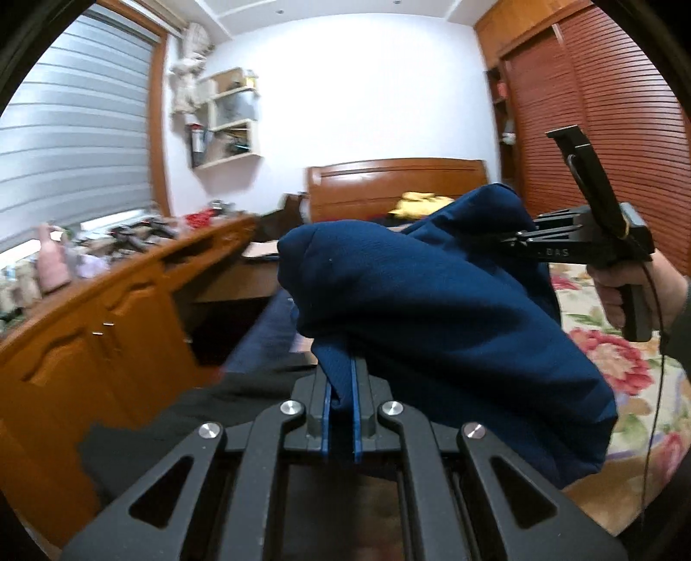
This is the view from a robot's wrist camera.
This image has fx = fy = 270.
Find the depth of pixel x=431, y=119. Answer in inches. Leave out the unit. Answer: 68.7
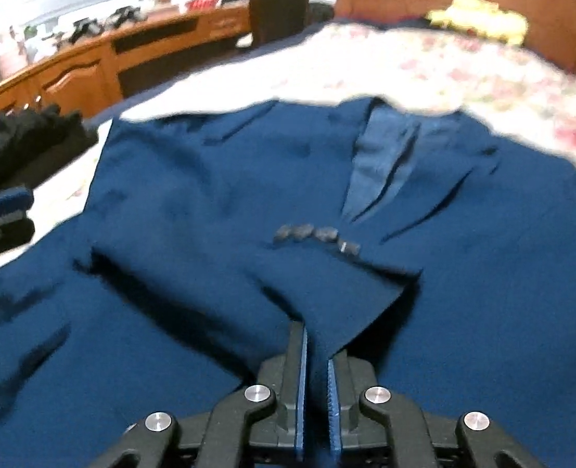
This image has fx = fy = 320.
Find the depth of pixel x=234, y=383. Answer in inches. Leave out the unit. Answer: 5.4
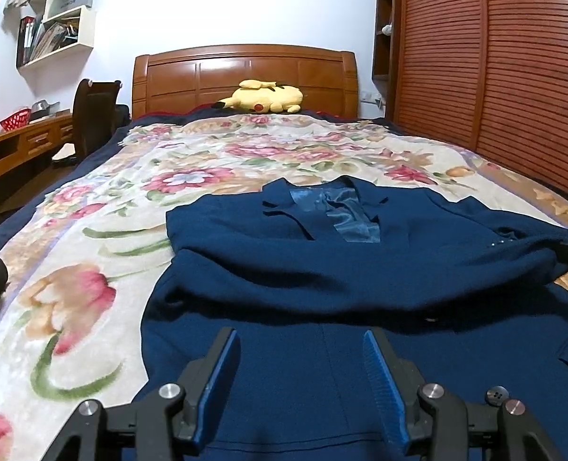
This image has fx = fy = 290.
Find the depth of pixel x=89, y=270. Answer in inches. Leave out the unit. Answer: 11.9
